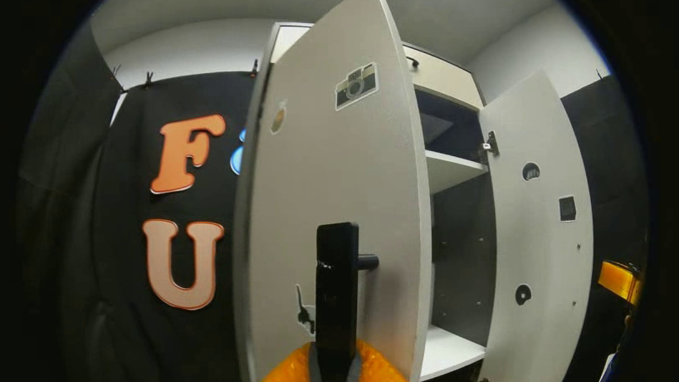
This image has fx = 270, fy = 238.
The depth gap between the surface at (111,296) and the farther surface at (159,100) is 226 millimeters.
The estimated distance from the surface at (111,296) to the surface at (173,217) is 379 millimeters.
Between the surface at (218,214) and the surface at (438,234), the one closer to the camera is the surface at (438,234).
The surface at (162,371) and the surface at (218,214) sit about 638 millimeters from each other.
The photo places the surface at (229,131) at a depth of 735 millimeters.
